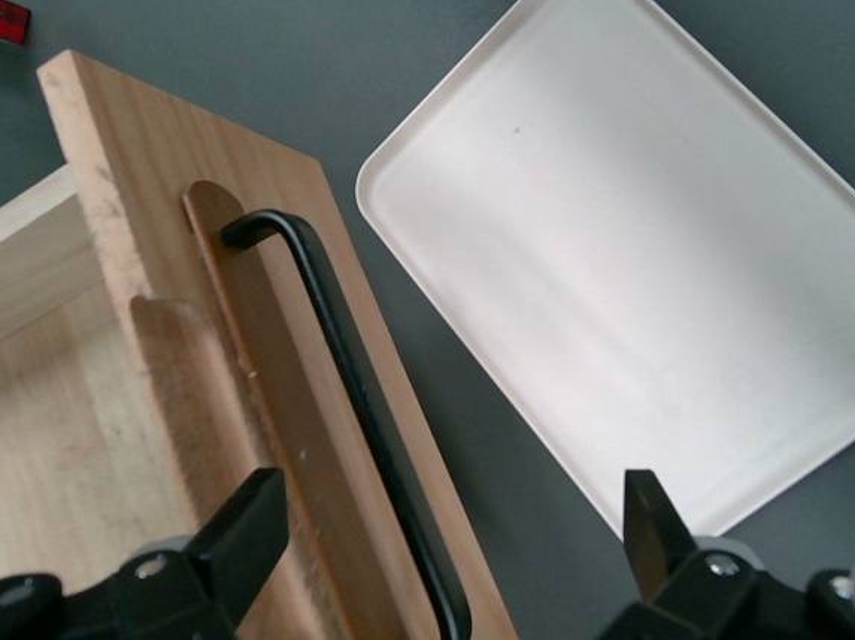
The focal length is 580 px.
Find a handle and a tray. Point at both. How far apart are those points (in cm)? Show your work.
Handle: pixel (257, 226), depth ≈ 20.1 cm
Tray: pixel (672, 285), depth ≈ 40.6 cm
Offset in the image plane ≈ 21.3 cm
Depth offset = 40.6 - 20.1 = 20.5 cm
Total distance = √(offset in the image plane² + depth offset²) = √(21.3² + 20.5²) = 29.6 cm
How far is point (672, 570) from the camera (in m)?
0.102
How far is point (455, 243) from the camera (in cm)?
45.6
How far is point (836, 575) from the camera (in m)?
0.092
